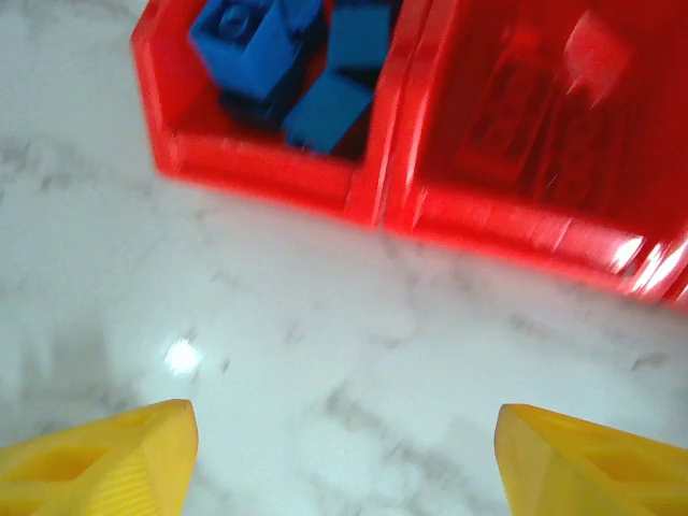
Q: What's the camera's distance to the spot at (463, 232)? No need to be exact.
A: approximately 184 millimeters
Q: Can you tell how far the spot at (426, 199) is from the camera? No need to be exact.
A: approximately 180 millimeters
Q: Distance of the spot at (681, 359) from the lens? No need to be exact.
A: approximately 191 millimeters
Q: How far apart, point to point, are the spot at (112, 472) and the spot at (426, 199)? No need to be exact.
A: approximately 149 millimeters
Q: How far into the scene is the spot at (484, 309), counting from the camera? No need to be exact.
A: approximately 208 millimeters
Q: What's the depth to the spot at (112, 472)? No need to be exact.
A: approximately 63 millimeters
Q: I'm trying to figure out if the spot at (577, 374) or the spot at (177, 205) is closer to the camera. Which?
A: the spot at (577, 374)
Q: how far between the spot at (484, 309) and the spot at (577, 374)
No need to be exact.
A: approximately 51 millimeters
